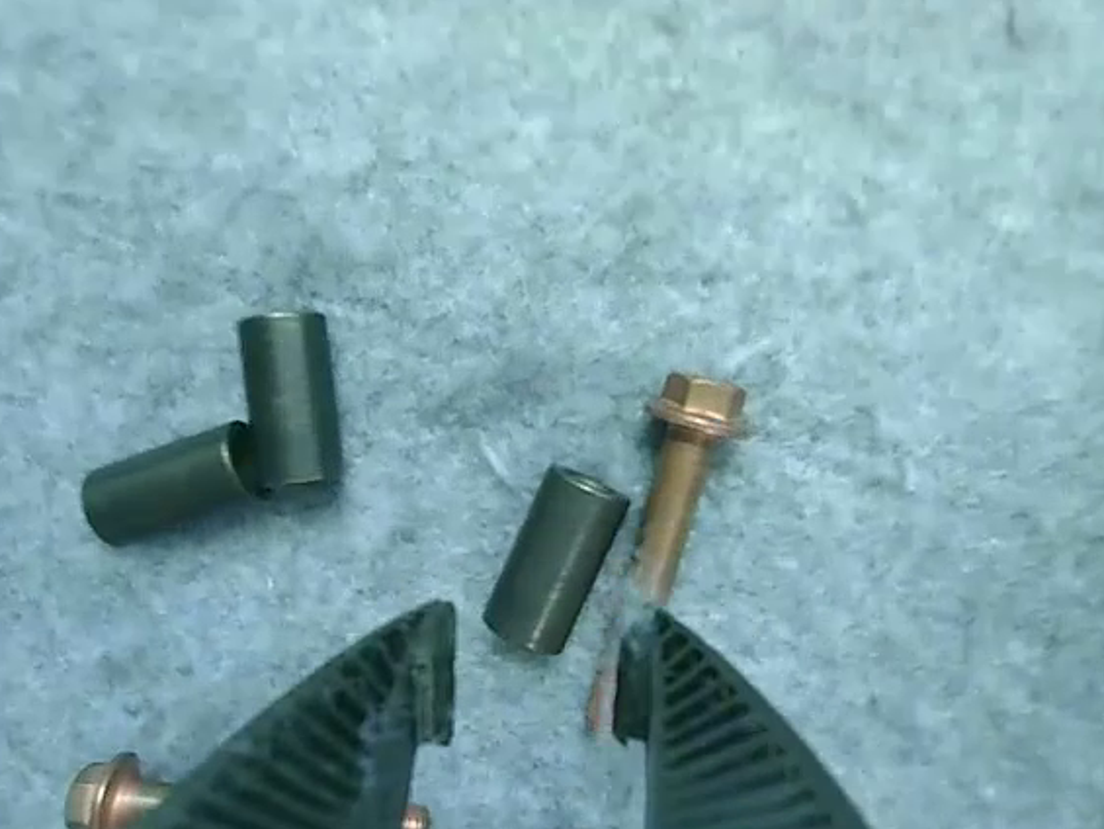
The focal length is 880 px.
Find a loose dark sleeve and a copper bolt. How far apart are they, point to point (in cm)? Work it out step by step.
Loose dark sleeve: at (555, 560), depth ≈ 16.8 cm
Copper bolt: at (686, 478), depth ≈ 16.8 cm
Difference in the image plane ≈ 2.9 cm
Depth difference = 16.8 − 16.8 = 0.0 cm
Distance = √(difference in the image plane² + depth difference²) = √(2.9² + 0.0²) = 2.9 cm
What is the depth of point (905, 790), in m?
0.175
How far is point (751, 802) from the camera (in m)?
0.088
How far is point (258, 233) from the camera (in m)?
0.188
